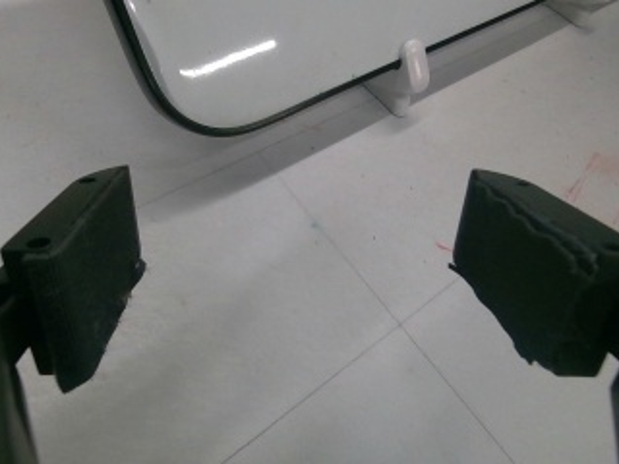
closest between the surface at 571,437 and the surface at 105,254	The surface at 105,254.
camera-to-surface at 378,24 distance	17.8 centimetres.
the surface at 440,99 distance from lens	22.7 centimetres.
depth of the surface at 362,161	19.4 centimetres.
the surface at 349,101 depth (from camera)	21.2 centimetres.
the surface at 453,31 depth (from camera)	20.7 centimetres.
